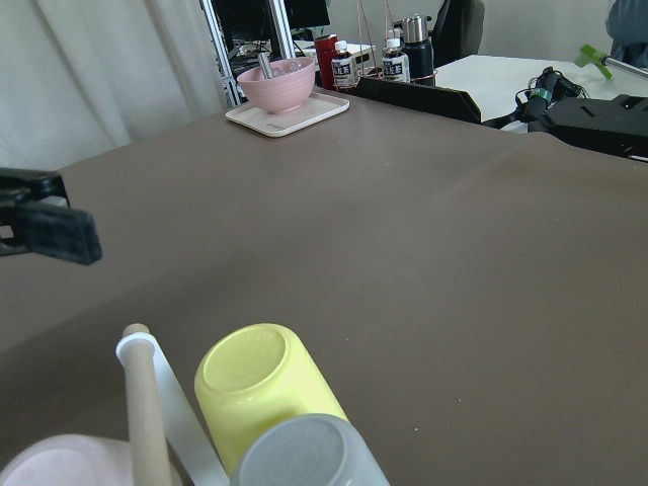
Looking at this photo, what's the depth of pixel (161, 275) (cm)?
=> 63.3 centimeters
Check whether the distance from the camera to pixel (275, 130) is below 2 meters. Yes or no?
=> Yes
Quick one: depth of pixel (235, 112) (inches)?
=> 48.6 inches
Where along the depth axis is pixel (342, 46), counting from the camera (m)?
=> 1.230 meters
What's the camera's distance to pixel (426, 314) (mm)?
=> 466 millimeters
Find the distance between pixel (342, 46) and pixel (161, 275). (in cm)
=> 86.1 centimeters
